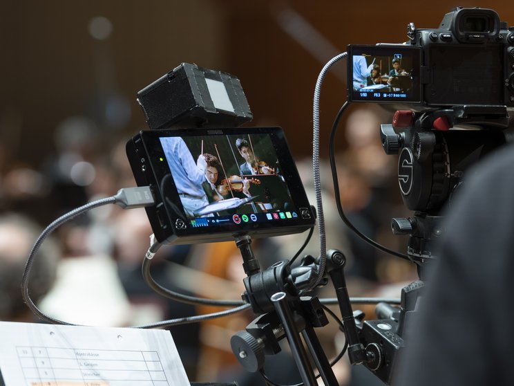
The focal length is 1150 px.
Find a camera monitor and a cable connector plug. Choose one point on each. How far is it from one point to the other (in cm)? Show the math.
Camera monitor: at (219, 184), depth ≈ 118.1 cm
Cable connector plug: at (134, 197), depth ≈ 112.8 cm
Offset across the image ≈ 8.2 cm
Depth offset = 118.1 − 112.8 = 5.3 cm
Total distance = √(offset across the image² + depth offset²) = √(8.2² + 5.3²) = 9.8 cm
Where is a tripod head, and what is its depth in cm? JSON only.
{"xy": [437, 162], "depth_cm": 117.7}
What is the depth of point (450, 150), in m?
1.183
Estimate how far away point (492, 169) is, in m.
0.750
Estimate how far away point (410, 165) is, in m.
1.194
